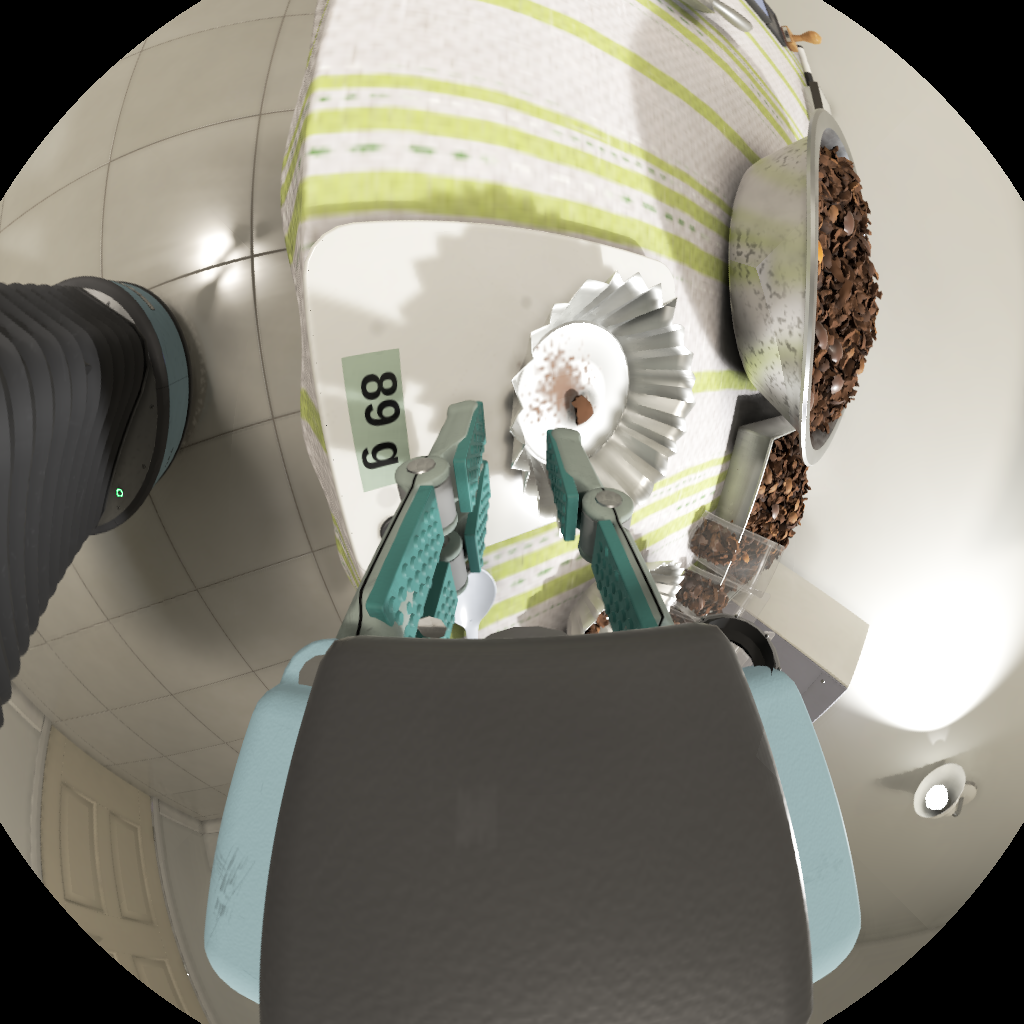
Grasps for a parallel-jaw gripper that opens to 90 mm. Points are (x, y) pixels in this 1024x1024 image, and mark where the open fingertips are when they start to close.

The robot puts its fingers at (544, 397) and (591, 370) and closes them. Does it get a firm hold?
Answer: No

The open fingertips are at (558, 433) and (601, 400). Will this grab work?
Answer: Yes

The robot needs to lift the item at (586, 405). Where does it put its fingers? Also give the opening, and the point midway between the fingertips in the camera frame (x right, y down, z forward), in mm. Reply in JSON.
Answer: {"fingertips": [[556, 419], [599, 397]], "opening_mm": 33, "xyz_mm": [37, -58, 194]}

